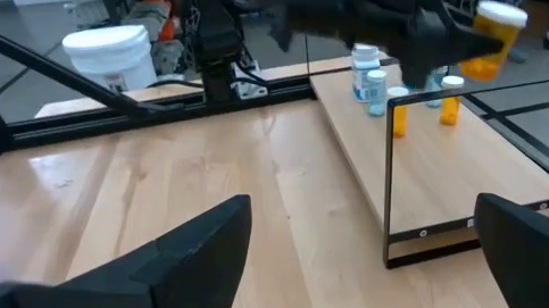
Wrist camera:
Between the bottle @ x=366, y=58 and the white cap @ x=502, y=13, the closer to the fingers is the white cap.
